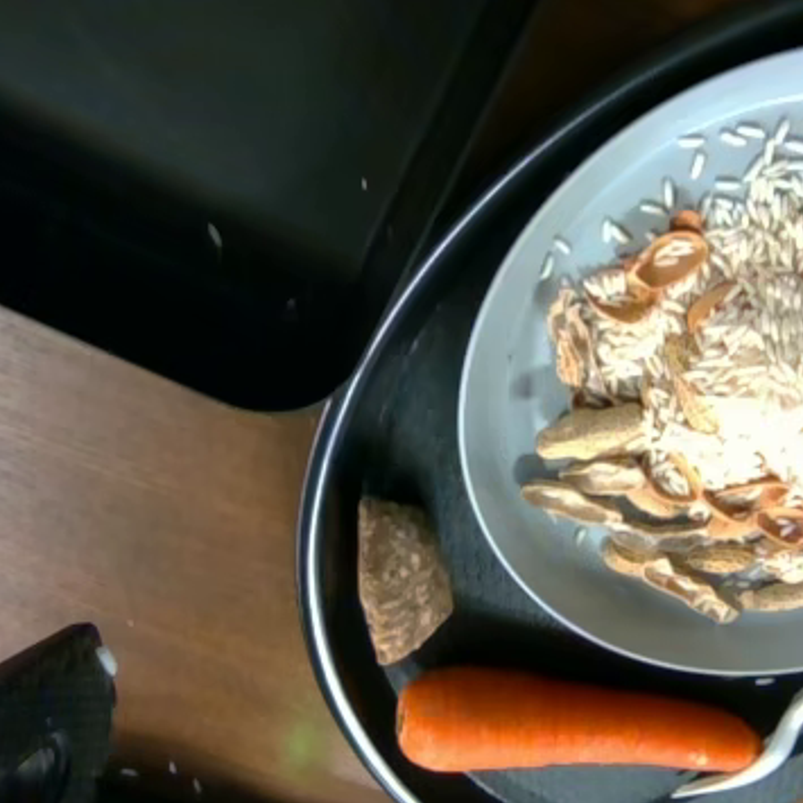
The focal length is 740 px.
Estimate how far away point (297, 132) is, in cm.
18.6
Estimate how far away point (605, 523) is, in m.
0.234
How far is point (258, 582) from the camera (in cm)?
25.4
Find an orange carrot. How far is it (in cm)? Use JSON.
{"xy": [575, 722], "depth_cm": 24.8}
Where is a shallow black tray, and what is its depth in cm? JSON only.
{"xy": [89, 177], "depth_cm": 19.0}
